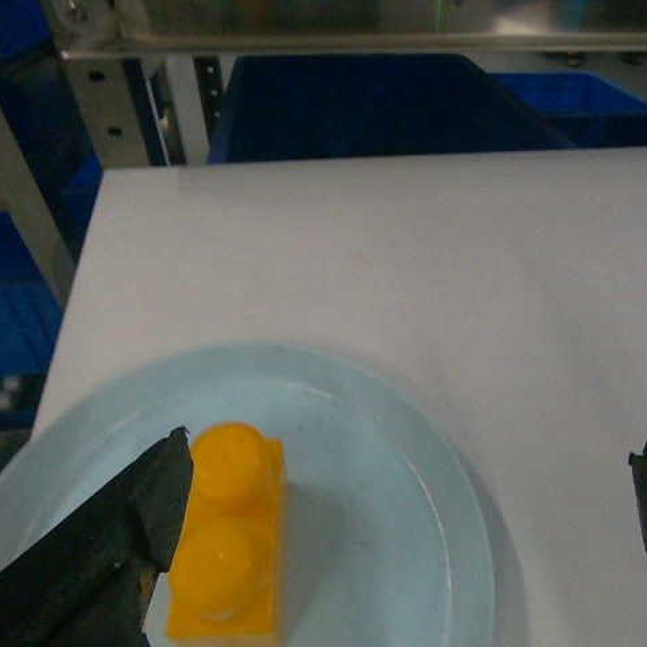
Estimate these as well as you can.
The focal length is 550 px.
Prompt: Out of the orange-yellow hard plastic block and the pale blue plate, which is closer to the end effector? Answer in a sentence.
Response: The orange-yellow hard plastic block, it's closer.

